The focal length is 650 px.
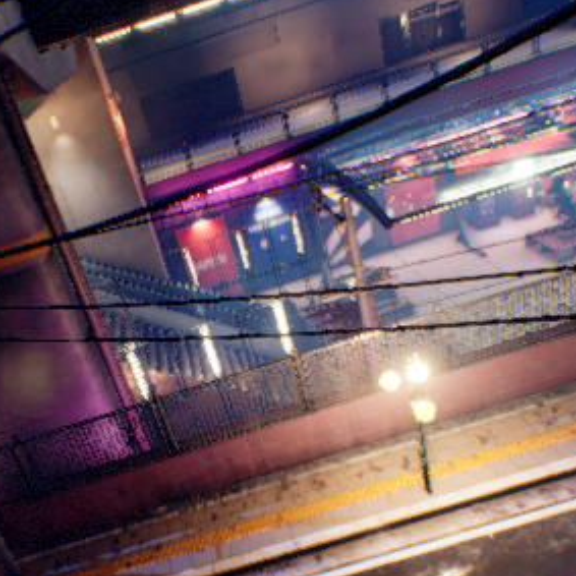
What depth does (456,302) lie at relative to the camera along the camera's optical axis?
29.5m

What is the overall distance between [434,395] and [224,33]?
44285mm

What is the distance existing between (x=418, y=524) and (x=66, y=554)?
6.13 m

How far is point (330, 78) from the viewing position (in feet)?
175

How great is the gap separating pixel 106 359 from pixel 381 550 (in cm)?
626

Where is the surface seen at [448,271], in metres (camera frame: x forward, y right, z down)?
(32.49, 7.32, -0.49)

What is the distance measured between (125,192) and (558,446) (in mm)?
21510

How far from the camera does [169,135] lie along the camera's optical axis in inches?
2106

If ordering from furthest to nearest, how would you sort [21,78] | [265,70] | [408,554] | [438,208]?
[265,70], [438,208], [21,78], [408,554]

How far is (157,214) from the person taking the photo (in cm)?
3286

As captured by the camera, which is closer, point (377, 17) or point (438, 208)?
point (438, 208)

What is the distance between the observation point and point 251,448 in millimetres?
11459

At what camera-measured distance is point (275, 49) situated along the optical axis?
51.8m

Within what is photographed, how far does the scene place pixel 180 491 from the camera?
1144 centimetres

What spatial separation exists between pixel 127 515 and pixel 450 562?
18.6ft

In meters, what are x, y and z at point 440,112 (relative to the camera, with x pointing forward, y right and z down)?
(34.39, 7.05, -8.13)

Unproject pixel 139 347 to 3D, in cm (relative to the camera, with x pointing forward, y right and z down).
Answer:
(2123, -504, 205)

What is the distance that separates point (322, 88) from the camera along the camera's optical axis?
53.4m

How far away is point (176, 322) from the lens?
1015 inches

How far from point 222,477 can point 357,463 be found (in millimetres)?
2433

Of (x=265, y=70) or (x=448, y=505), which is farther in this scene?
(x=265, y=70)

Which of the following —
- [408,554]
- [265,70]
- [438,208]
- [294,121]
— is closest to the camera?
[408,554]

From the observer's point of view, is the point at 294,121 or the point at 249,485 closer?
the point at 249,485
